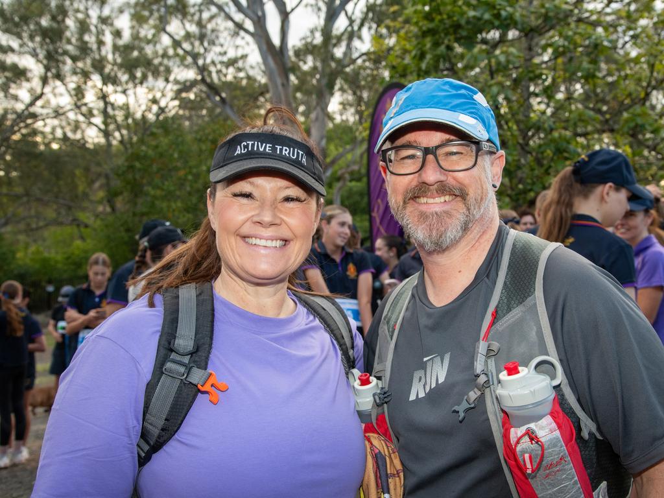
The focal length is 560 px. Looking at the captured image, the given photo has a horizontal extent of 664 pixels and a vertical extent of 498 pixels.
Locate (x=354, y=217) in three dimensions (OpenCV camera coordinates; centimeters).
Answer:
(124, -174, 3133)

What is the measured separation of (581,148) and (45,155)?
25.3 m

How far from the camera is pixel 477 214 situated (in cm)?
202

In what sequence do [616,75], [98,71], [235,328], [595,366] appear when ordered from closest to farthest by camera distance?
[595,366] < [235,328] < [616,75] < [98,71]

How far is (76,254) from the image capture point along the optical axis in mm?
27031

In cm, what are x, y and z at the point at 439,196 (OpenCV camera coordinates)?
(39, -19, 207)

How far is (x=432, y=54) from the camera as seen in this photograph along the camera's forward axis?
7.07 meters

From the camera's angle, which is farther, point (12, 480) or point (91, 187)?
point (91, 187)

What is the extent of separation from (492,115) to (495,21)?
4985mm

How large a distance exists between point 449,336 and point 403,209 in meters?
0.52

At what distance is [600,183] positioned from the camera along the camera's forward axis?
3.21m

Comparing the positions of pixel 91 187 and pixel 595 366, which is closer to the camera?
pixel 595 366

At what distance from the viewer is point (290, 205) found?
2.04 m

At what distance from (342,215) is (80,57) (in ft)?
78.2

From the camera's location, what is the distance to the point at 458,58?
24.1 ft

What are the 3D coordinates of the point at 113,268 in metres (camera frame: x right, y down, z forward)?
(-9.21, 0.83, 23.75)

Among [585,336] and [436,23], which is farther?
[436,23]

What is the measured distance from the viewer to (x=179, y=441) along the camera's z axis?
1648mm

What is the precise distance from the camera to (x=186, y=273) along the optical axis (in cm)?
210

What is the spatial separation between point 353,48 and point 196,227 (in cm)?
1443

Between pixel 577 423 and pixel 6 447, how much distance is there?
22.4 ft

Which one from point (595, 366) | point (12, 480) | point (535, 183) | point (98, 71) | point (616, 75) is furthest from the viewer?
point (98, 71)

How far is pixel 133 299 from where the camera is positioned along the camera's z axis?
2018 millimetres
